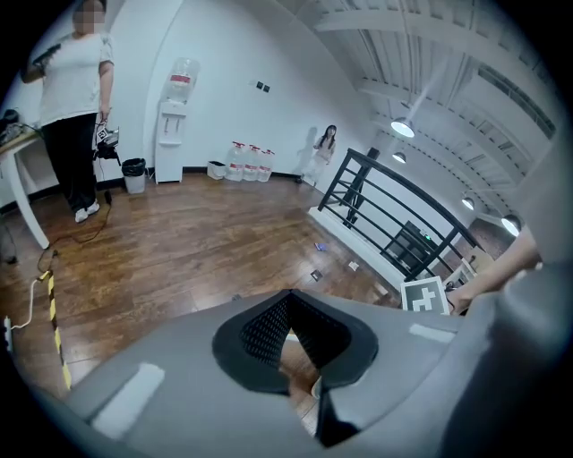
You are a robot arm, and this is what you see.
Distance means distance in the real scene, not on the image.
- Distance from point (x=245, y=248) to point (x=248, y=258)?
- 10.2 cm
- Distance of point (x=289, y=123) from the lens?
- 205.0 cm
- Point (x=194, y=173) or point (x=223, y=292), which one's closer?
- Point (x=223, y=292)
- Distance of point (x=241, y=265) from the lens?
- 85.2 cm
- Distance, point (x=241, y=265) to point (x=289, y=123)?
- 239.8 cm
